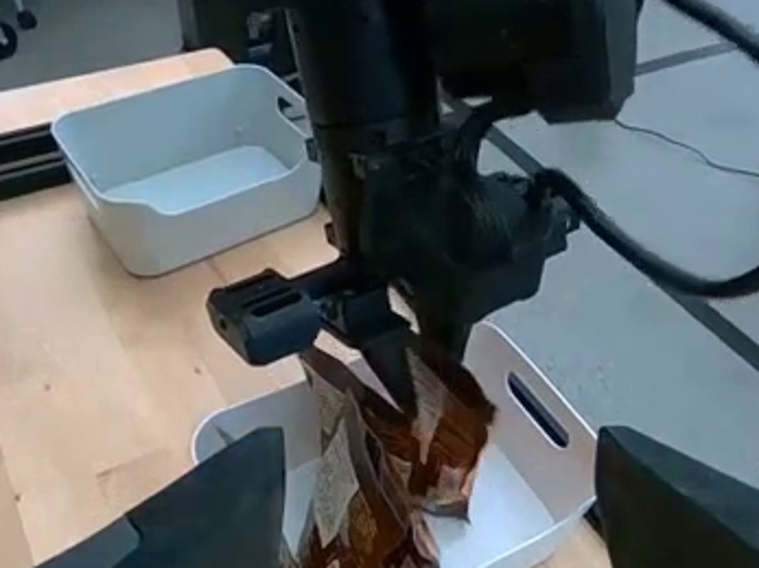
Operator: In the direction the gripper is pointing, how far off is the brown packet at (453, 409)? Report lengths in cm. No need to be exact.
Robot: Looks like 22 centimeters.
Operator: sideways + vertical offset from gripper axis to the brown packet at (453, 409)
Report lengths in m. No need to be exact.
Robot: The gripper should go 0.03 meters right and 0.10 meters down.
